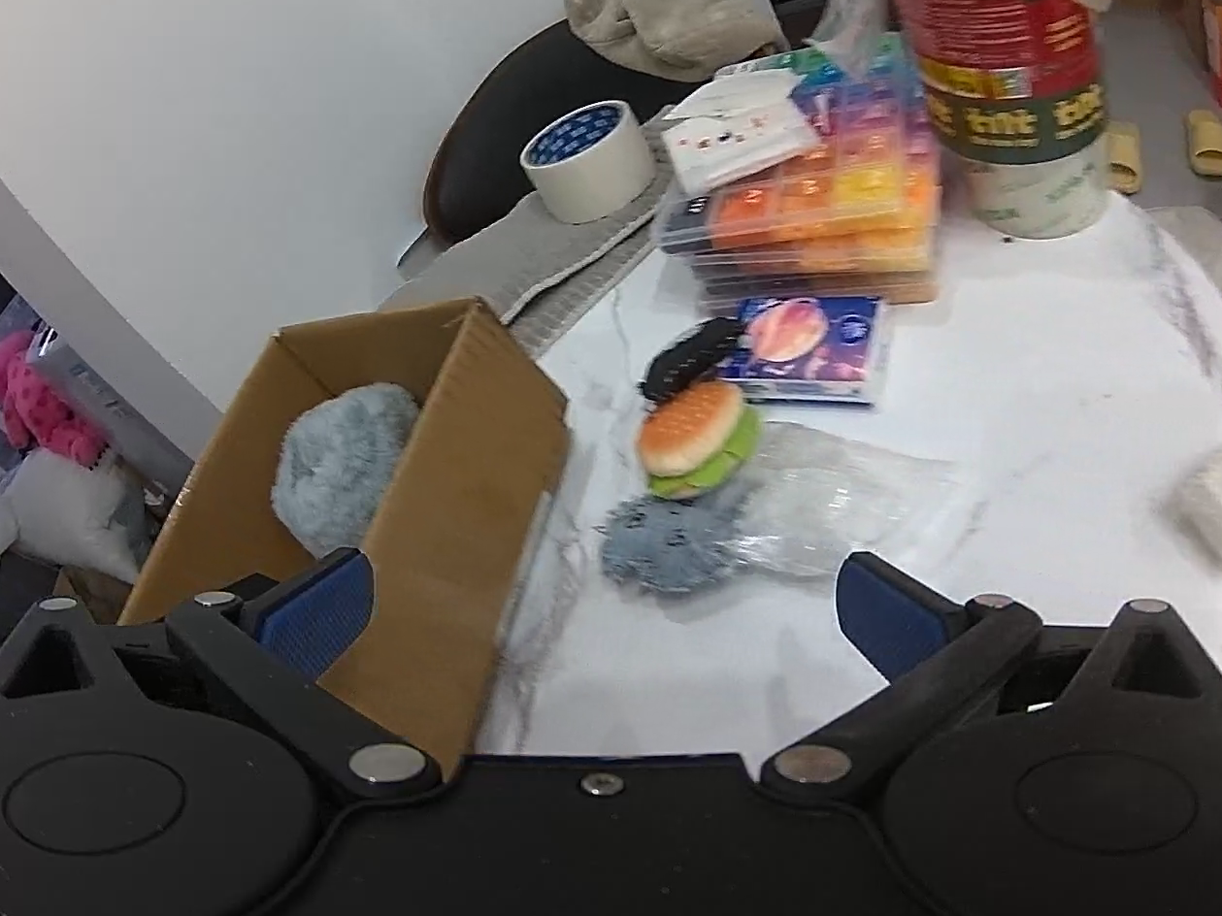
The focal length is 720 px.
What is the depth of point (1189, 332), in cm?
24.0
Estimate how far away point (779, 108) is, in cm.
36.7
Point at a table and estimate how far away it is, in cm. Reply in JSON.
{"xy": [1066, 372], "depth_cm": 26.4}
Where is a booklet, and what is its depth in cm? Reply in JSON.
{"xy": [809, 349], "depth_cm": 31.0}
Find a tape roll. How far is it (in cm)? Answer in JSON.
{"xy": [585, 159], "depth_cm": 46.1}
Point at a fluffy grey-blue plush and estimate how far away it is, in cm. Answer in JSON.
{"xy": [340, 468], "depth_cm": 31.8}
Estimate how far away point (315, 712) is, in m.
0.06
